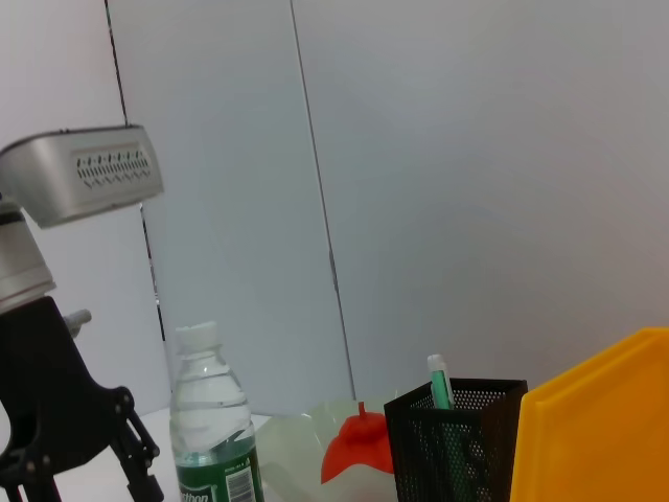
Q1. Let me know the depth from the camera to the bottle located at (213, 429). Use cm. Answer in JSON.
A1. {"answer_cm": 46.1}

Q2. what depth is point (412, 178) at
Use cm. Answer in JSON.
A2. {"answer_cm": 65.2}

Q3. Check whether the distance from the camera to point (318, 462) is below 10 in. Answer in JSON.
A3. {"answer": false}

